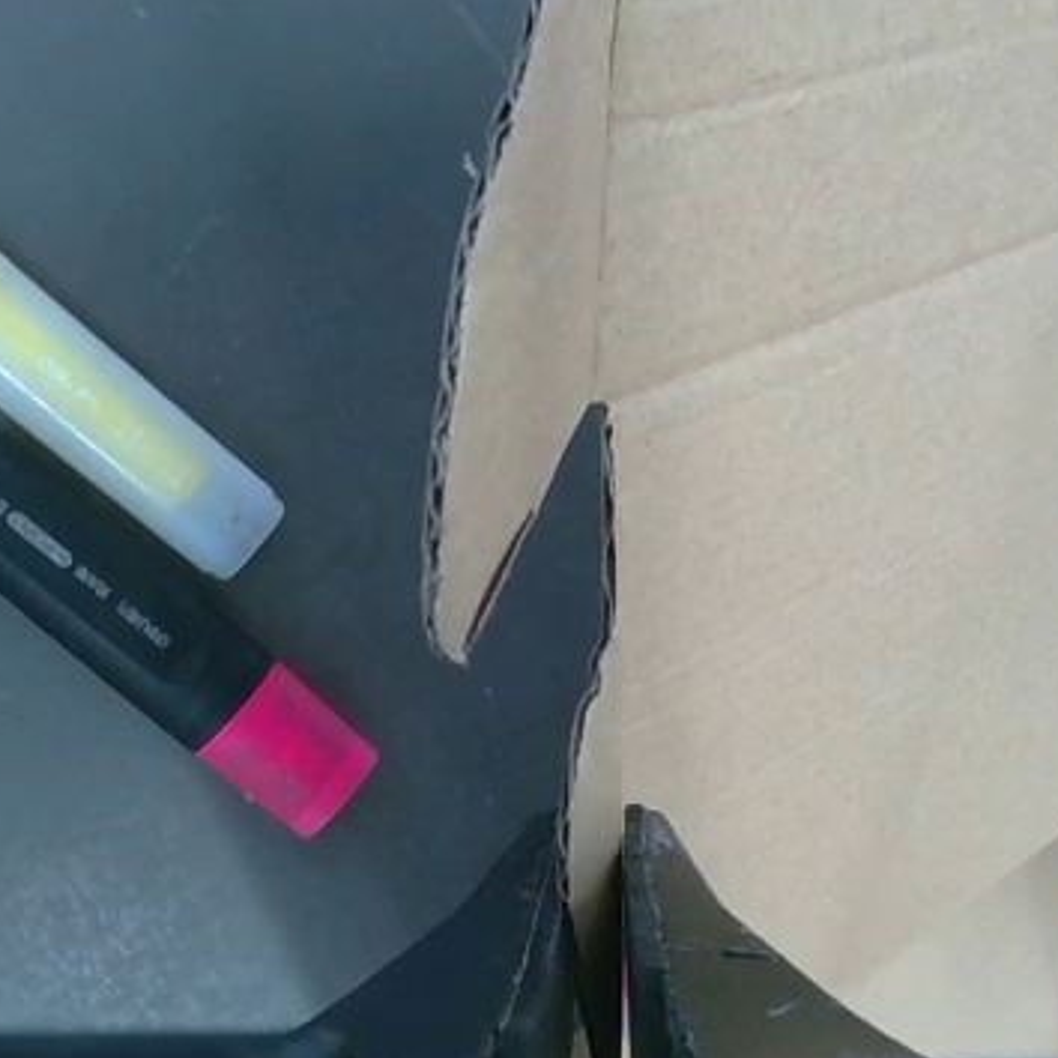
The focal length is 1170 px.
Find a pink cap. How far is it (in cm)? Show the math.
Location: (285, 748)
Edge pixels: (240, 709), (345, 802)
Span in the image = sqrt((345 - 240)^2 + (802 - 709)^2) = 140 px
Physical span ≈ 3.2 cm
Depth = focal length * physical span / span in the image = 1170 * 3.2 / 140 = 26.7 cm
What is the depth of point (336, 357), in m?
0.270
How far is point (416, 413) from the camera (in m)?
0.281
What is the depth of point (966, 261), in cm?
16.4
